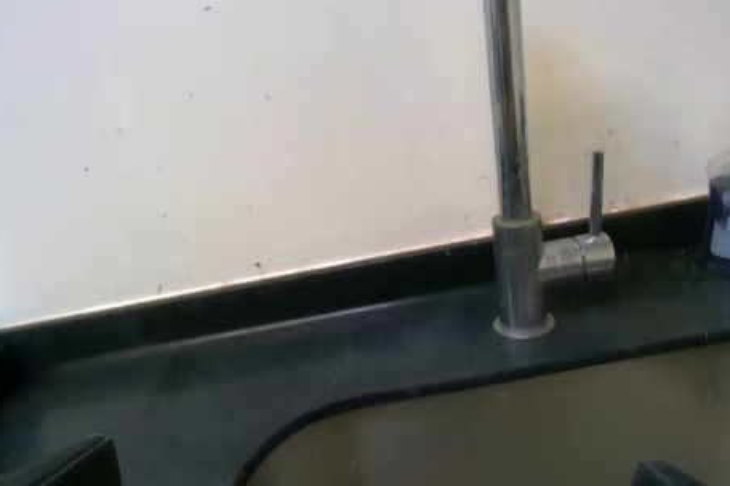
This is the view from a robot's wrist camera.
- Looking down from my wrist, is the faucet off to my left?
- No
